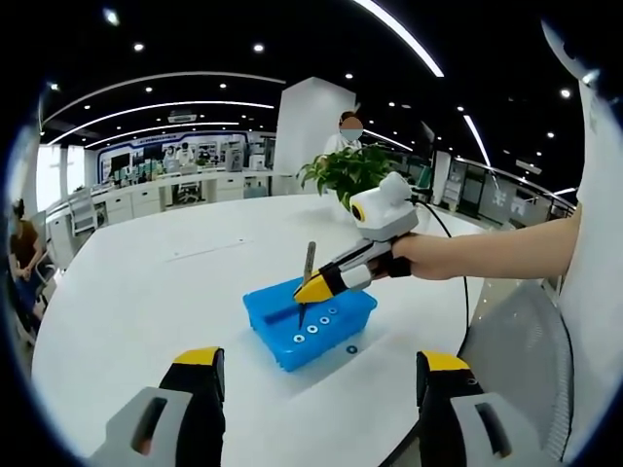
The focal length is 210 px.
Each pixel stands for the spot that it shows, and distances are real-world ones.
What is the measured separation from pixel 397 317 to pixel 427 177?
1840 mm

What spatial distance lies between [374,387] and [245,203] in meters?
0.986

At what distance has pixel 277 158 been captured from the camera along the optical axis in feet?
10.867

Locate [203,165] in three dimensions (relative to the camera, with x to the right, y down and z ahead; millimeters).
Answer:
(-3001, -2150, 4190)

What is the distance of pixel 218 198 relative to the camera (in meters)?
2.372

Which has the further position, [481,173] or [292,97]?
[481,173]

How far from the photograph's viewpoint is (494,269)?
18.4cm

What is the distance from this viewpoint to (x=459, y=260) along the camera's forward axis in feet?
0.674

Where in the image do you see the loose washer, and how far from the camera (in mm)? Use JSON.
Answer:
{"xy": [351, 346], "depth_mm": 280}

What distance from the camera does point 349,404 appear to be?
0.192 meters

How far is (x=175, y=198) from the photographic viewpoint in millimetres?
3696

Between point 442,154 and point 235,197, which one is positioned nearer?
point 235,197

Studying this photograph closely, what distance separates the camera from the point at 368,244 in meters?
0.275

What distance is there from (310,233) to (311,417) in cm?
57.2

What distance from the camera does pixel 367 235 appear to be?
0.273 metres

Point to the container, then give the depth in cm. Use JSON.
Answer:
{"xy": [265, 305], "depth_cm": 29.9}

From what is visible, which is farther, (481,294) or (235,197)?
(235,197)

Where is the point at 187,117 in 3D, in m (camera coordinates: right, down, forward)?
(-3.561, -3.515, 3.610)

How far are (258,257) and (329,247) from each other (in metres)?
0.207
